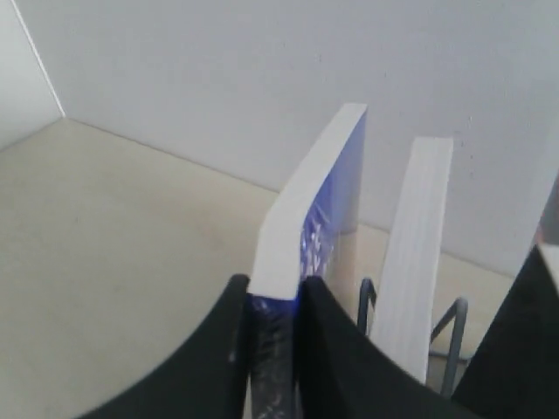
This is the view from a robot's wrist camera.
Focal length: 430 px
Of the rack seen at (x=455, y=345) and the surface at (x=100, y=314), the one with the larger depth is the surface at (x=100, y=314).
Of the surface at (x=111, y=131) and the surface at (x=217, y=345), the one with the larger depth is the surface at (x=111, y=131).
Of the surface at (x=34, y=112) and the surface at (x=170, y=387), the one with the larger depth is the surface at (x=34, y=112).
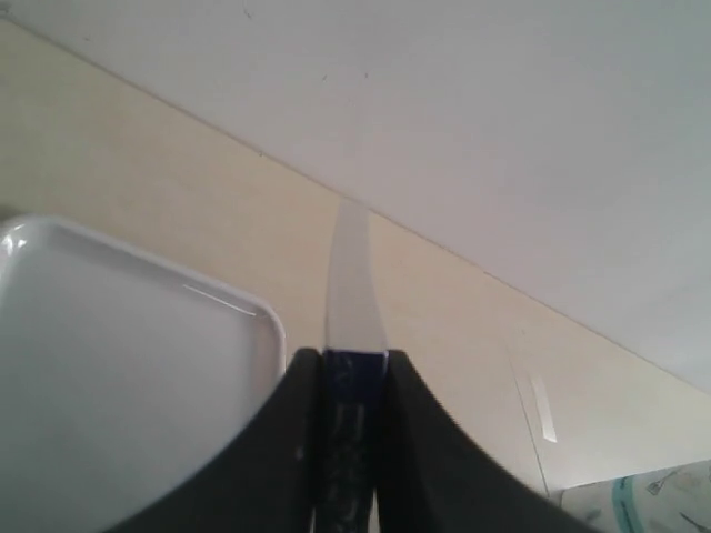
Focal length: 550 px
Of the surface at (x=701, y=94) and the tray seen at (x=112, y=368), the one with the larger depth is the surface at (x=701, y=94).
Of the surface at (x=218, y=386) and the surface at (x=268, y=301), the one with the larger depth is the surface at (x=268, y=301).
Of the surface at (x=142, y=422) and the surface at (x=116, y=56), the one with the larger depth is the surface at (x=116, y=56).
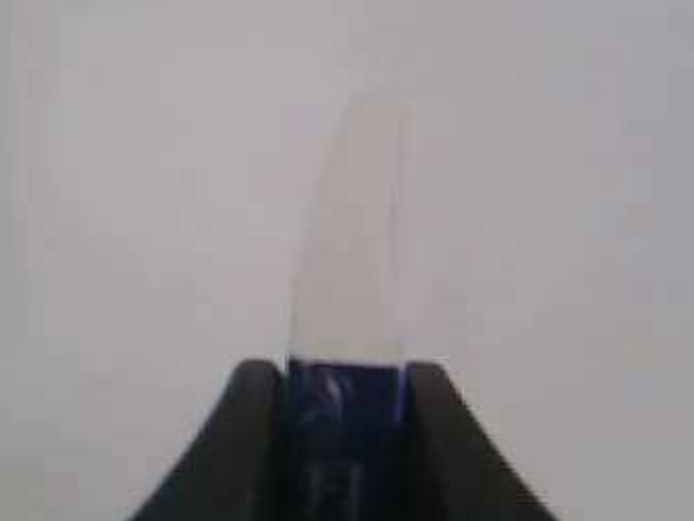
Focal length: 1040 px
Of the surface at (x=669, y=351) and the surface at (x=460, y=55), the one with the larger depth is the surface at (x=669, y=351).
Of the surface at (x=680, y=226) and the surface at (x=479, y=490), the one with the larger depth is the surface at (x=680, y=226).
Of the surface at (x=123, y=477) and the surface at (x=688, y=123), the one with the larger depth is the surface at (x=123, y=477).
